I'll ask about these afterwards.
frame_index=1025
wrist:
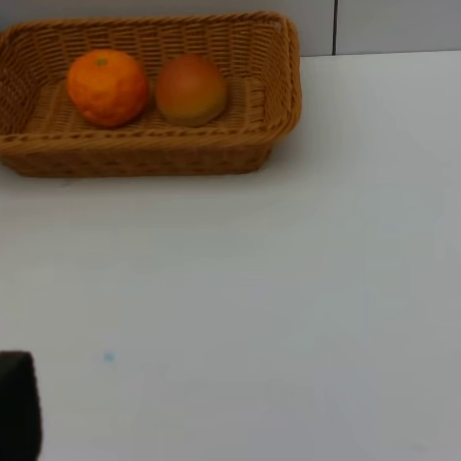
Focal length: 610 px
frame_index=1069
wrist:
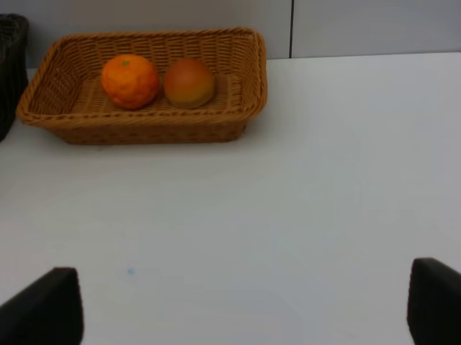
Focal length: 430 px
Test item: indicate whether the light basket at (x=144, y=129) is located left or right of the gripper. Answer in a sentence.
To center on the light basket at (x=144, y=129), the arm must translate left.
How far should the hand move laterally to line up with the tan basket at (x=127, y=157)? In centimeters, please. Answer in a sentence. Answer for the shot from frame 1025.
Centering the tool tip on the tan basket at (x=127, y=157) calls for a sideways translation of 10.6 centimeters to the left.
